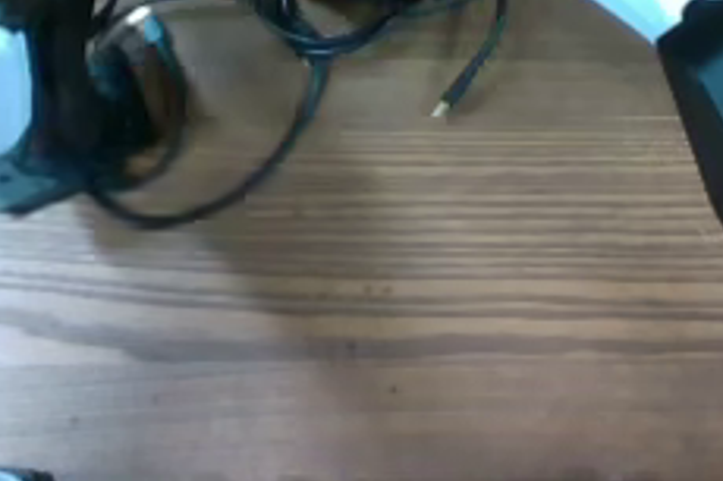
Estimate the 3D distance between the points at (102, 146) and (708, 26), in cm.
40.8
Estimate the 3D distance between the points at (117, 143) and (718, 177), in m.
0.384
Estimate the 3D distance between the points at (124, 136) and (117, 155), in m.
0.011
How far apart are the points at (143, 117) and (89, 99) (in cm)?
5.7
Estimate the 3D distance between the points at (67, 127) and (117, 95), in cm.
8.0
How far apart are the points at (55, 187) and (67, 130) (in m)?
0.071
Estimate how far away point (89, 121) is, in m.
0.769
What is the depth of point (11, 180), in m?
0.804
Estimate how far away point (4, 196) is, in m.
0.801
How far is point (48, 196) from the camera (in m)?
0.807
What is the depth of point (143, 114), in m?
0.816
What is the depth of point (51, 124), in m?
0.723
